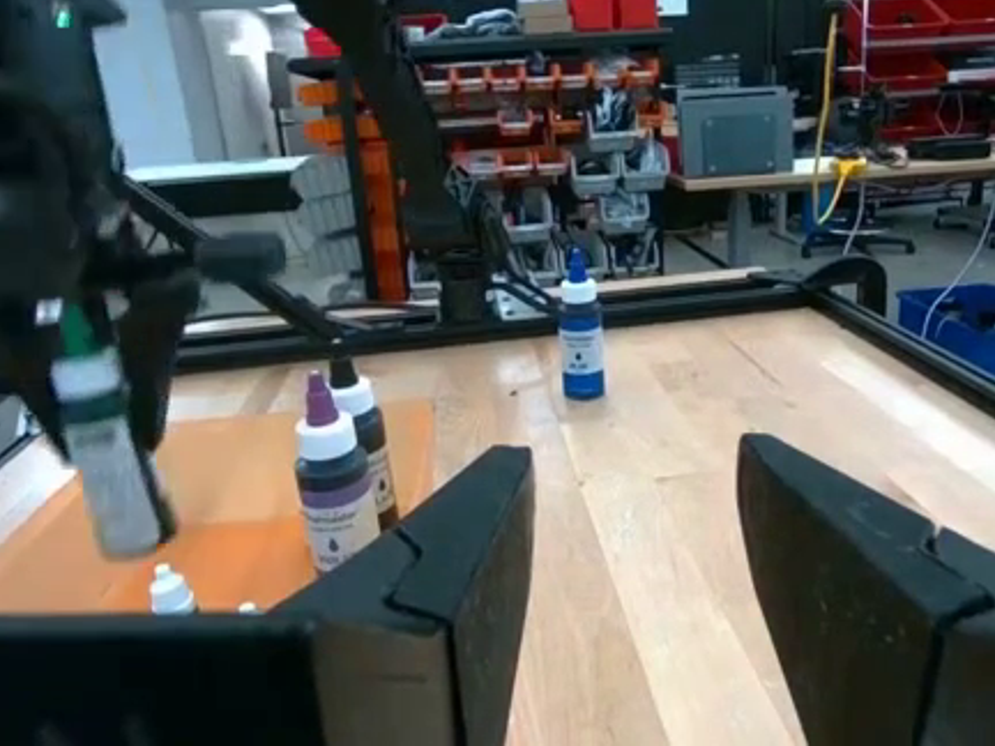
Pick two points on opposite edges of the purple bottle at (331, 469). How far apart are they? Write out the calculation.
True span: about 3.3 cm
Edges: (298, 476), (366, 463)
Span in pixels = sqrt((366 - 298)^2 + (476 - 463)^2) = 69 px
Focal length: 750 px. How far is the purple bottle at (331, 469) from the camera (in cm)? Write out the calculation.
Depth = focal length * true span / span in pixels = 750 * 3.3 / 69 = 35.9 cm
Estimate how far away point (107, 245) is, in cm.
30.2
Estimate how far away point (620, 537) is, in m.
0.411
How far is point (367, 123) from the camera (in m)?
2.340
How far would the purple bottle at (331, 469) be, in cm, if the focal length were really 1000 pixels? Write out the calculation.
Depth = focal length * true span / span in pixels = 1000 * 3.3 / 69 = 47.8 cm
